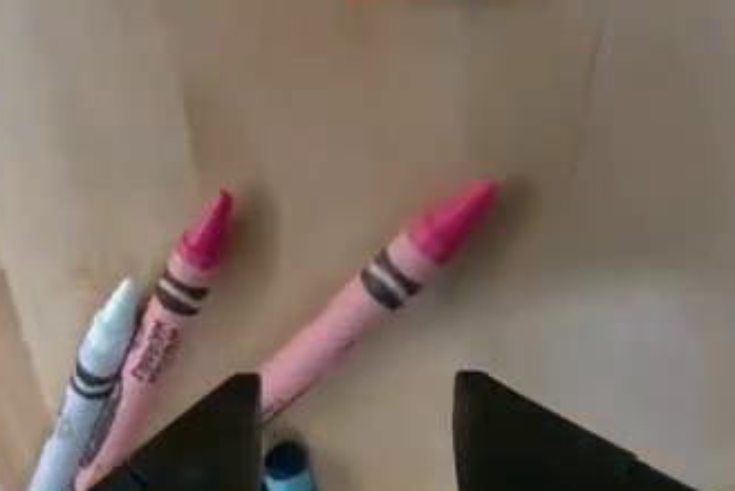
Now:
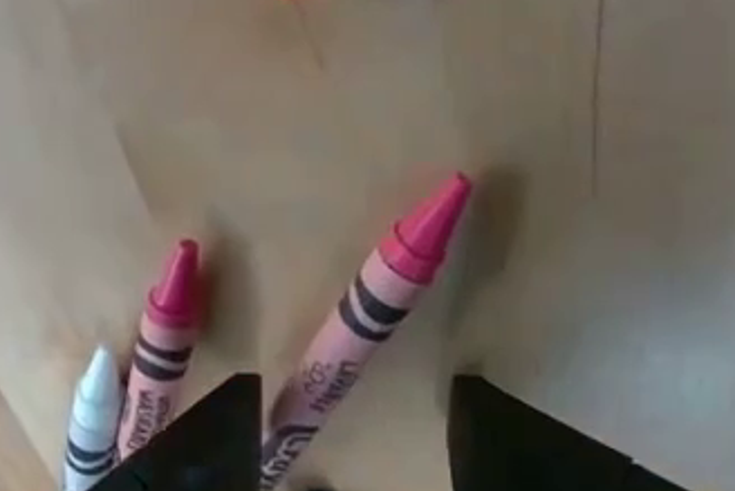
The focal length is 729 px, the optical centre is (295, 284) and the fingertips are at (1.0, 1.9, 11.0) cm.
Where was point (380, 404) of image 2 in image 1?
[374, 364]
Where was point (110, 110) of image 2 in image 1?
[179, 73]
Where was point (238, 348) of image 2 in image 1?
[252, 296]
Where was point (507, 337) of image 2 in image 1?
[497, 314]
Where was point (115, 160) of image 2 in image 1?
[174, 116]
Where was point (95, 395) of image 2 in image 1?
[112, 322]
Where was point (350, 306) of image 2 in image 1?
[371, 274]
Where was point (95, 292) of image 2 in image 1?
[129, 234]
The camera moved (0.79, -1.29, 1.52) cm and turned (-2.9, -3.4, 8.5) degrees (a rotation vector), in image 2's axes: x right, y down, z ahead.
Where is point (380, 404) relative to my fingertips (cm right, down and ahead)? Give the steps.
Same point in image 1: (374, 364)
Lens distortion: small
Without the rotation = (374, 364) rotated by (2.9, 3.4, -8.5) degrees = (426, 312)
Disparity in y = 312 - 404 = -92 px
Pixels from centre = 312 - 284 = 28 px
Depth = (focal length × move down - pixels from centre × move ahead) / disparity = (729 × (-1.29) - 28 × 1.52) / (-92) = (-940.41 - 42.56) / (-92) = -982.97 / (-92) = 10.7 cm
Right of the camera = (x - centre x) × depth / focal length = (380 - 295) × 10.7 / 729 = 1.2 cm
Down from the camera = (y - centre y) × depth / focal length = (404 - 284) × 10.7 / 729 = 1.8 cm
Offset = (right, down, depth) - fingertips = (1.2, 1.8, 10.7) - (1.0, 1.9, 11.0) = (0.2, -0.1, -0.3) cm
Between the fingers? yes
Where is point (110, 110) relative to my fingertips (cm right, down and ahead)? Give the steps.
Same point in image 1: (179, 73)
Lens distortion: small
Without the rotation = (179, 73) rotated by (2.9, 3.4, -8.5) degrees = (189, 51)
Disparity in x = 189 - 110 = 79 px
Pixels from centre = 189 - 295 = -106 px
Depth = (focal length × move right - pixels from centre × move ahead) / disparity = (729 × 0.79 - (-106) × 1.52) / 79 = (575.91 - (-161.12)) / 79 = 737.03 / 79 = 9.3 cm
Right of the camera = (x - centre x) × depth / focal length = (110 - 295) × 9.3 / 729 = -2.4 cm
Down from the camera = (y - centre y) × depth / focal length = (110 - 284) × 9.3 / 729 = -2.2 cm
Offset = (right, down, depth) - fingertips = (-2.4, -2.2, 9.3) - (1.0, 1.9, 11.0) = (-3.4, -4.1, -1.7) cm
Between the fingers? no
